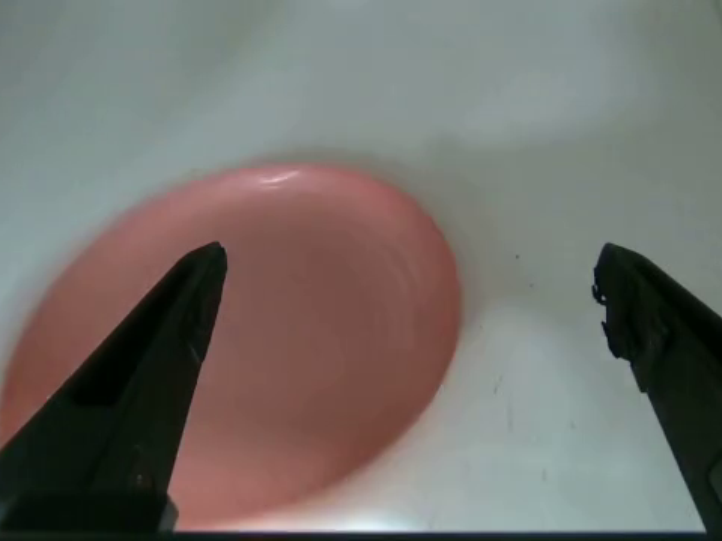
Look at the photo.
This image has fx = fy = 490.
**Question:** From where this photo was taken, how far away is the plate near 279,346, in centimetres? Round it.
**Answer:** 18 cm

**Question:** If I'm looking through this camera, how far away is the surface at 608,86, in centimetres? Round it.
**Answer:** 23 cm

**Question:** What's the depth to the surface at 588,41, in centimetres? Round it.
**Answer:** 25 cm

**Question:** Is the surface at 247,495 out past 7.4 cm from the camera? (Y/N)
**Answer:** Y

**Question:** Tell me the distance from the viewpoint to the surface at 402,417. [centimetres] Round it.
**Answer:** 16 cm

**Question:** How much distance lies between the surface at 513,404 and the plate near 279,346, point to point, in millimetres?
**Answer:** 86 mm

